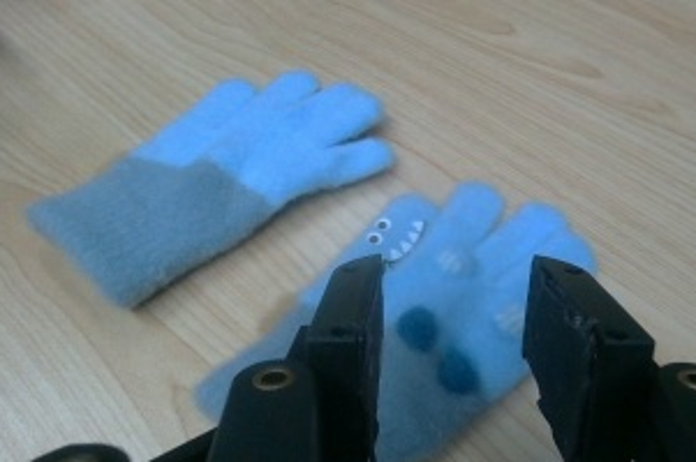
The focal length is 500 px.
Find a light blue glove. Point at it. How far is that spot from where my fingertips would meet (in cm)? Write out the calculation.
Where the fingertips would meet: at (445, 306), depth ≈ 11.2 cm
Light blue glove: at (262, 146), depth ≈ 19.4 cm
Ahead = object depth - fingertip depth = 19.4 - 11.2 = 8.2 cm
Right of the fingertips ≈ -6.4 cm
Down from the fingertips ≈ -5.7 cm
Straight-line distance = √(ahead² + right² + down²) = √(8.2² + (-6.4)² + (-5.7)²) = 11.9 cm
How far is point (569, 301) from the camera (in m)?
0.083
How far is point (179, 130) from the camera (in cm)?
20.7
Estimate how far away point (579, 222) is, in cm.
19.3
